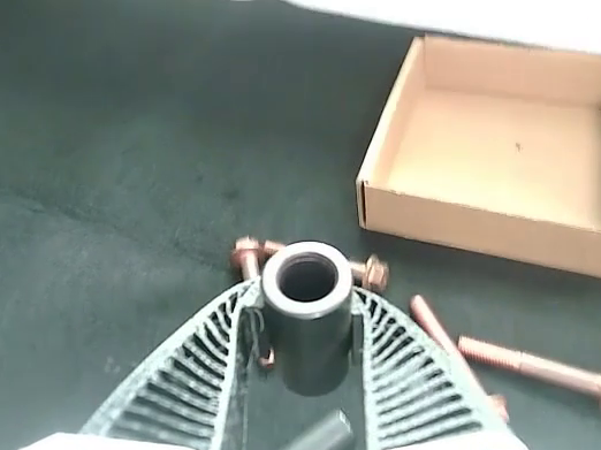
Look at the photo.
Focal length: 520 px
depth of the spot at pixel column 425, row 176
337 mm.
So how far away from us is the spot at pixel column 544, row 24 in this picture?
410 mm.
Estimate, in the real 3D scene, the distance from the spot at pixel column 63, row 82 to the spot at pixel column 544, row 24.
398 mm.
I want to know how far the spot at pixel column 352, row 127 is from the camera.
378 mm.
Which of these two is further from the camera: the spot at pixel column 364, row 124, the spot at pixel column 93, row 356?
The spot at pixel column 364, row 124.
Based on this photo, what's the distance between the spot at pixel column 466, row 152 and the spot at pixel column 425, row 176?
36 mm.
